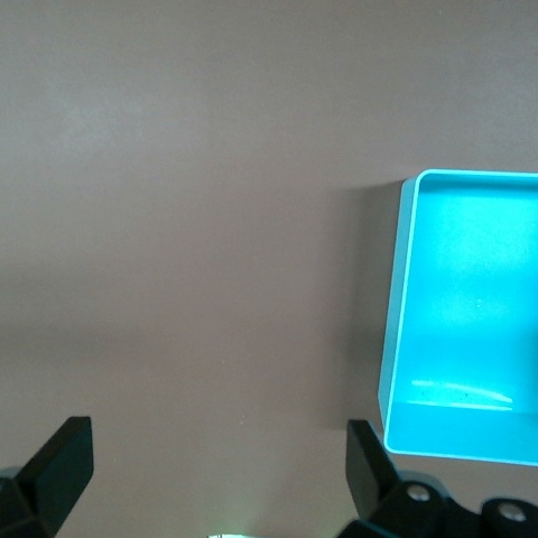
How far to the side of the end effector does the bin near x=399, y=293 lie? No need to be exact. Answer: Close to 18 centimetres to the right.
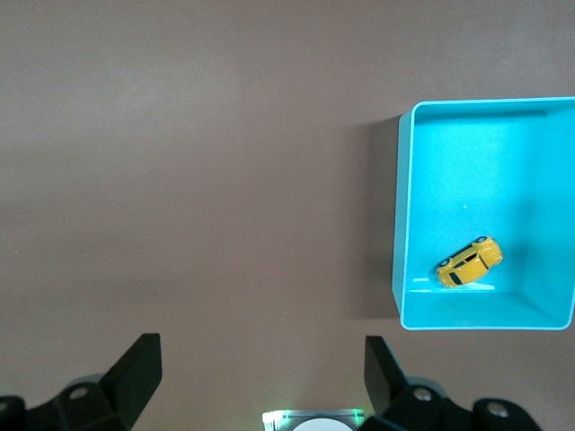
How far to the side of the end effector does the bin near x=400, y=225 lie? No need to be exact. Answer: Close to 18 centimetres to the right.
